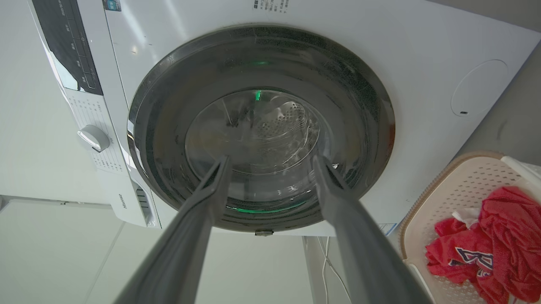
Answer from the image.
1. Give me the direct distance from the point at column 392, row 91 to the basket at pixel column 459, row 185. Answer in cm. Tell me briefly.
About 23.2 cm, straight-line.
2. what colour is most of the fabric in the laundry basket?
Red
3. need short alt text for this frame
Gripper facing a front-loading washing machine
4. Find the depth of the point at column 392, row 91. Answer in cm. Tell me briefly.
Estimated at 37.0 cm.
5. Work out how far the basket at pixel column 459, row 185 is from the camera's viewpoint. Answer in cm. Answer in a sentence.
It's about 39.3 cm away.
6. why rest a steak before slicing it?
Resting lets the juices settle so less runs out when you cut it.
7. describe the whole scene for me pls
A white front-loading washer fills much of the frame, turned sideways, with its round glass door facing the camera. Two dark, blurry gripper fingers reach in from the bottom edge. A pale perforated basket holding red clothing sits at the lower right.
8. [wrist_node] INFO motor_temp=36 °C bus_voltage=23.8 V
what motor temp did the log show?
The log showed a motor temperature of 36 °C.
